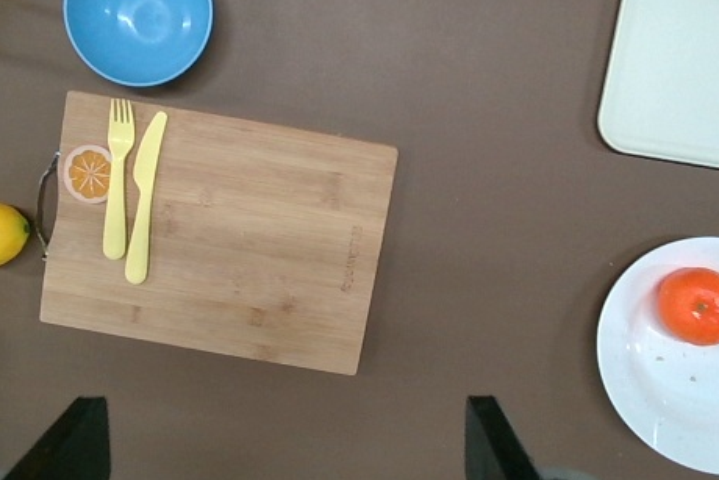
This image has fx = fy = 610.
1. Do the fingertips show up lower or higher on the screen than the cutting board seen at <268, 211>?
lower
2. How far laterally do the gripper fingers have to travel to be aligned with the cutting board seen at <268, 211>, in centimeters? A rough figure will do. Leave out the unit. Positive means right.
-5
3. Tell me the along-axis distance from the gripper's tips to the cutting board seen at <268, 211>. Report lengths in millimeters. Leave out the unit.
440
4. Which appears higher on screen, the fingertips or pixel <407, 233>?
pixel <407, 233>
